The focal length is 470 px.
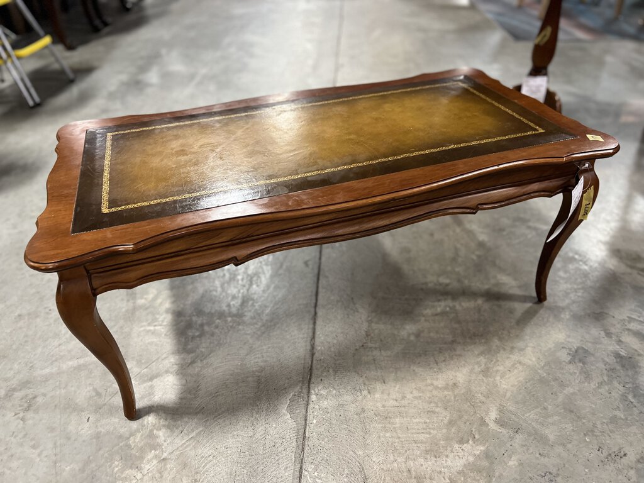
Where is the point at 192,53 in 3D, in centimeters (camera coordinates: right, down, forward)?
(-122, -177, 447)

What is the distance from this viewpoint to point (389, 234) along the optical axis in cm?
231

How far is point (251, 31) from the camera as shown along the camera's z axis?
5031mm

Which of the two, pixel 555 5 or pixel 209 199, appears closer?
pixel 209 199

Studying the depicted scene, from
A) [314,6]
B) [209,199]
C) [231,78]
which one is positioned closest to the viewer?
[209,199]

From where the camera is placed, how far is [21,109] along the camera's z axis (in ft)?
11.5

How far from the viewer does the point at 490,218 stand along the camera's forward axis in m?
2.41

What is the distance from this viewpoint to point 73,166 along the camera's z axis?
1.51m

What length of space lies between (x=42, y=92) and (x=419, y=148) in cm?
347

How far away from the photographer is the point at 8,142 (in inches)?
122

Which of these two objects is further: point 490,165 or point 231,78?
point 231,78

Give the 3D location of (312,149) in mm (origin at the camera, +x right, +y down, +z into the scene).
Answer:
(-32, -303, 1570)

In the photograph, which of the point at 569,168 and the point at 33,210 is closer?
the point at 569,168

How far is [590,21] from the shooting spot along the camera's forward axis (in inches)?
208

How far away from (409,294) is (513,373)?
50cm

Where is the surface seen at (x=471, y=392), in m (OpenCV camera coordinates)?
(0.50, 0.50, 1.59)

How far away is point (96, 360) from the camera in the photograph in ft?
5.63

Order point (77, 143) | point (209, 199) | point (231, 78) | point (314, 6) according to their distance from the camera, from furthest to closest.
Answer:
point (314, 6)
point (231, 78)
point (77, 143)
point (209, 199)

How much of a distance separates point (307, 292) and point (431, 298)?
1.67 feet

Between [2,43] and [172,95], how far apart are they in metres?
1.20

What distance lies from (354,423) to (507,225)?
1.36 meters

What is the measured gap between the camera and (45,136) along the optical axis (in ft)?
10.4

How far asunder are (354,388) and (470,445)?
15.6 inches
